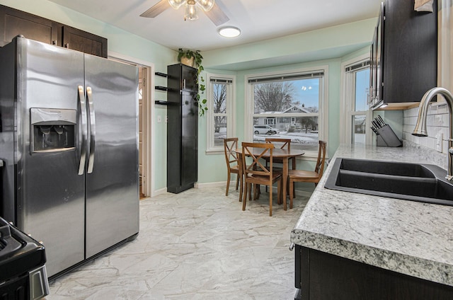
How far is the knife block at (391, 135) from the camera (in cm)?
293.8
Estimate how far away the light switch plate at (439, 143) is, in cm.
156.7
